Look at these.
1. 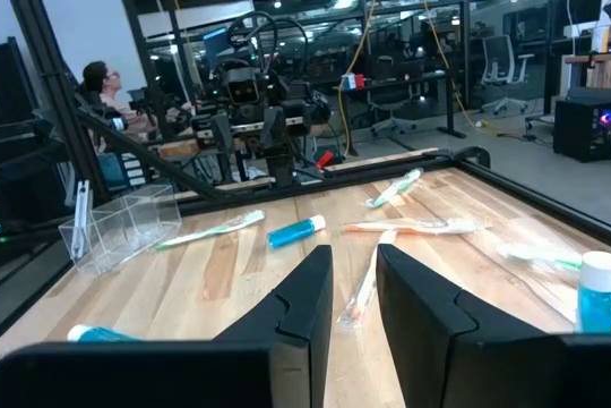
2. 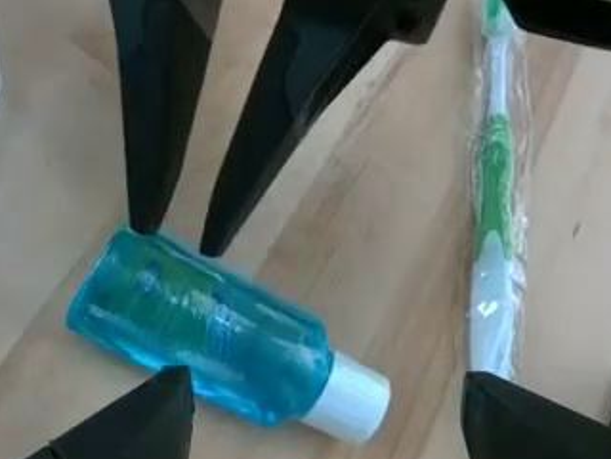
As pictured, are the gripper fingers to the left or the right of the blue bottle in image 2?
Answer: right
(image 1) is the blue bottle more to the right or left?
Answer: right
